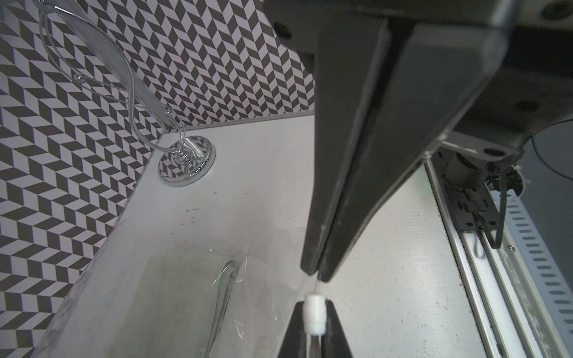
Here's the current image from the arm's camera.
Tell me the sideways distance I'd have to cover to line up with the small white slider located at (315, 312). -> right 0.007 meters
